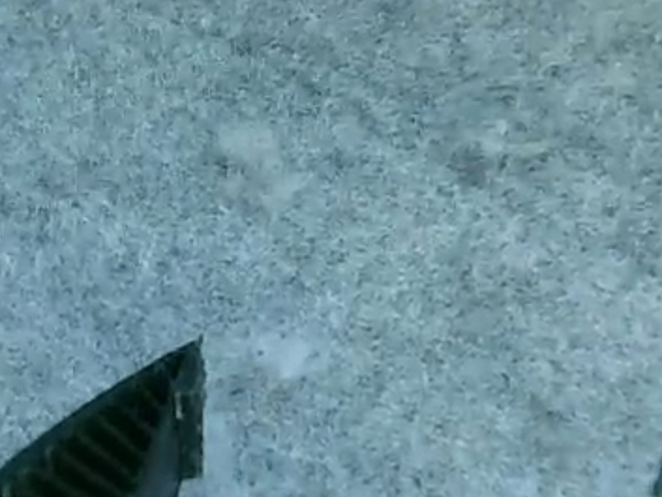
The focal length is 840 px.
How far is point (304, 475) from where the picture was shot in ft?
0.582

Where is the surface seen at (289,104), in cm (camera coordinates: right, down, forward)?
(-0.9, -3.1, 18.1)

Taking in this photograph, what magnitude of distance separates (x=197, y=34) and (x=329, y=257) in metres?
0.057

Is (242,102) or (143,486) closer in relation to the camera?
(143,486)

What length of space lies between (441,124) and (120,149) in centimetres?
6.9

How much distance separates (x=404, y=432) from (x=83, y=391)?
2.74 inches

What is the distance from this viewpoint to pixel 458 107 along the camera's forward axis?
0.589 feet

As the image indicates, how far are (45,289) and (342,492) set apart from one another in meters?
0.078

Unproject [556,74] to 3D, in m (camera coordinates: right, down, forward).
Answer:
(0.045, -0.035, 0.179)

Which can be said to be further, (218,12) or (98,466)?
(218,12)

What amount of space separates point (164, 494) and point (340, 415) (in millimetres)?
69

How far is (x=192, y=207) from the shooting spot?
0.182 metres

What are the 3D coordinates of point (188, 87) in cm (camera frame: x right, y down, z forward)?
(-3.1, -3.5, 18.3)

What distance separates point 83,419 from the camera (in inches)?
4.30

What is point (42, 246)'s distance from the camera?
0.184 meters

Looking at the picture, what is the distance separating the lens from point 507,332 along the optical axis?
17.7cm

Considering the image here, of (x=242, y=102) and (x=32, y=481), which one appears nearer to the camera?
(x=32, y=481)

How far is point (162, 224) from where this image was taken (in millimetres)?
182

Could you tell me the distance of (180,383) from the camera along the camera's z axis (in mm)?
122

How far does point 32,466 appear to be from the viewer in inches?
3.87
